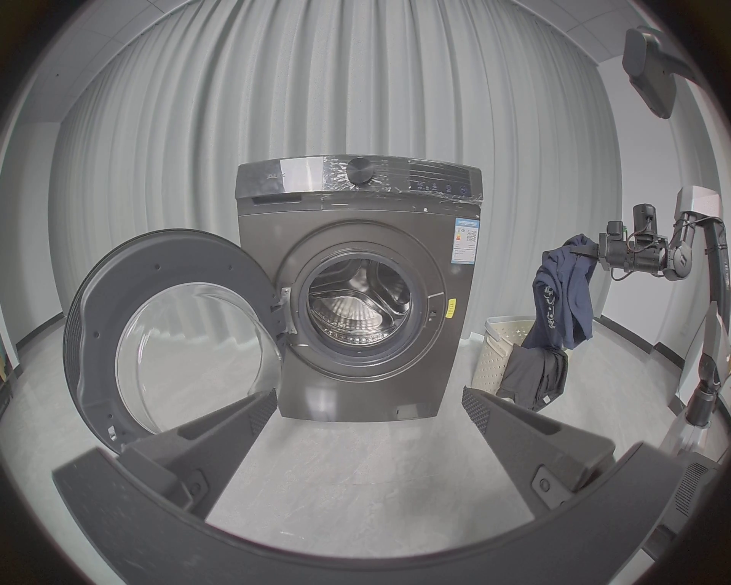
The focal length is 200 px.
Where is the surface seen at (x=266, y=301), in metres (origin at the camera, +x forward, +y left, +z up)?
(0.411, 0.215, -0.020)

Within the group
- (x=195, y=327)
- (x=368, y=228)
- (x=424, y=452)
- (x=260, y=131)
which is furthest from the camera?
(x=195, y=327)

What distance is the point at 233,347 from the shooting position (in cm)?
104.5

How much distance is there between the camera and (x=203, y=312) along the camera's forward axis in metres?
0.969

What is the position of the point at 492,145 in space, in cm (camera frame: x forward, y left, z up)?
(77.6, -67.6, 77.9)

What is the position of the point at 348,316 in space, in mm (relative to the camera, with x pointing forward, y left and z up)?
(824, 63, -99)

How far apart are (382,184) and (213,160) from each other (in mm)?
993

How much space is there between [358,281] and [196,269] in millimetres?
589

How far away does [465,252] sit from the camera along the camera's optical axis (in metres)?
0.452

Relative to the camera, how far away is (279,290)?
0.483m

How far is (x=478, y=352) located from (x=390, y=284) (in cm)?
76.8

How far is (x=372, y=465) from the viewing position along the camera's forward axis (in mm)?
505

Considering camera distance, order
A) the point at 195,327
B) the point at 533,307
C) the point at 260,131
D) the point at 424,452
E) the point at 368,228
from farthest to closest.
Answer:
the point at 533,307 → the point at 195,327 → the point at 260,131 → the point at 424,452 → the point at 368,228

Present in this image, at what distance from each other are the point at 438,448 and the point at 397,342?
17.04 inches

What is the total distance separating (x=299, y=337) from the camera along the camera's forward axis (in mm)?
531

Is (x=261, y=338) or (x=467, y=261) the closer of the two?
(x=261, y=338)

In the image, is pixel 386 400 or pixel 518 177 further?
pixel 518 177

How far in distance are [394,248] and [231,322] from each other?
105.4cm

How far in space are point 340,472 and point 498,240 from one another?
1324 millimetres

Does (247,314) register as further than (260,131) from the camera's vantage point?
No

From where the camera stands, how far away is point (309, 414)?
636 millimetres

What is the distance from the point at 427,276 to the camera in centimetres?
47.8

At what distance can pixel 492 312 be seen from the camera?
1119 mm
